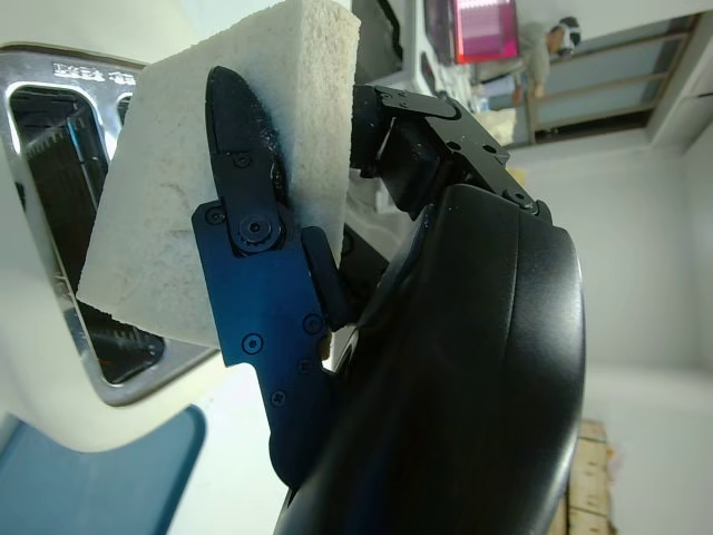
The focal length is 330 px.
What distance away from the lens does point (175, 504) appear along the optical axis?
0.325 metres

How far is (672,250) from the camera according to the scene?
3.246m

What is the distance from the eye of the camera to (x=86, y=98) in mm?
144

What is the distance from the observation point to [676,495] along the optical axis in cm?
231.7

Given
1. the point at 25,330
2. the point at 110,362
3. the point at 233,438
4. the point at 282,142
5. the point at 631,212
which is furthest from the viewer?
the point at 631,212

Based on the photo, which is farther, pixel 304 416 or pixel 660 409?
pixel 660 409

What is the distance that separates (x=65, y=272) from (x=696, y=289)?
4.494 m

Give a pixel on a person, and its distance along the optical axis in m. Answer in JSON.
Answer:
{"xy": [546, 50], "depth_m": 2.633}

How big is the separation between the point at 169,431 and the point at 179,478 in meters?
0.050

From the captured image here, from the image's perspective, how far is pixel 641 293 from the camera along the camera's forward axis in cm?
322.4

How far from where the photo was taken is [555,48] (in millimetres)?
2585

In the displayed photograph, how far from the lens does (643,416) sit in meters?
2.597

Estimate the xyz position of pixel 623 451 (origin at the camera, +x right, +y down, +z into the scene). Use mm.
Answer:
(2200, 1501, 2577)

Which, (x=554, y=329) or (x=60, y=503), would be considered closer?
(x=554, y=329)

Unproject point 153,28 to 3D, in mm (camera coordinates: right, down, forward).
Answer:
(-97, -118, 167)

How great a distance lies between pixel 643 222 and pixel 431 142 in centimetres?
459.4

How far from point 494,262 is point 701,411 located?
12.330ft

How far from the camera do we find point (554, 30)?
8.385 feet
